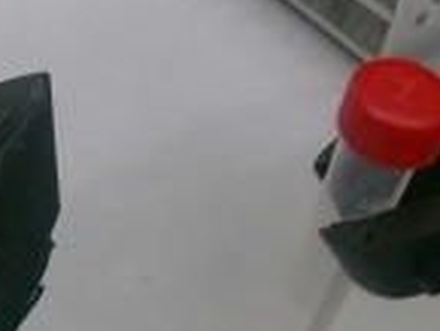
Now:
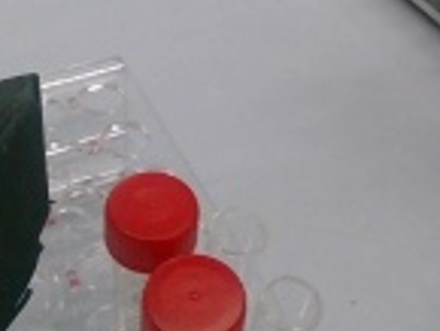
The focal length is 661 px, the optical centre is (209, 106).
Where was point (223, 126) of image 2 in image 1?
hidden
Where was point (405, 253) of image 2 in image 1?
[206, 216]
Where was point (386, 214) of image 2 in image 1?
[188, 177]
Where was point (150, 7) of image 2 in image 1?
out of view
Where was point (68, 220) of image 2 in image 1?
out of view
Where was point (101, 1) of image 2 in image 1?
out of view
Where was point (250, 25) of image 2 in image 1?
out of view
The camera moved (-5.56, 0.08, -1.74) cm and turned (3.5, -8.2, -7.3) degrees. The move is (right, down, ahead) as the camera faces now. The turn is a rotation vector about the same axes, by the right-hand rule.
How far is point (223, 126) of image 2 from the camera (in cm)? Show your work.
In image 1: hidden, so can't triangulate
Depth ≈ 34.6 cm
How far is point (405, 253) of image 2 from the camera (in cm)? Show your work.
In image 1: (206, 216)
Lens distortion: small
Without the rotation = (206, 216) rotated by (-3.5, 8.2, 7.3) degrees = (285, 264)
Parallax in x = 285 − 405 = -120 px
Pixels from centre = 285 − 209 = 76 px
Depth = (focal length × move right − pixels from centre × move ahead) / parallax = (661 × (-5.56) − 76 × (-1.74)) / (-120) = (-3675.16 − (-132.24)) / (-120) = -3542.92 / (-120) = 29.5 cm
